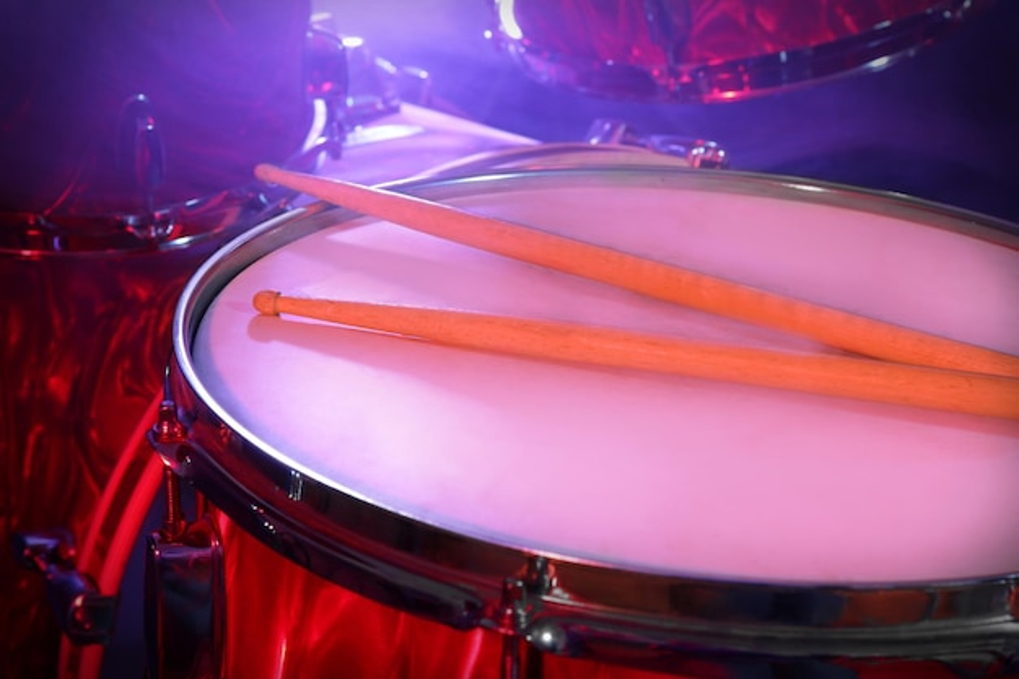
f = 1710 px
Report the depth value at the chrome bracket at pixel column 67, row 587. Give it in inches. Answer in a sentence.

That's 29.5 inches.

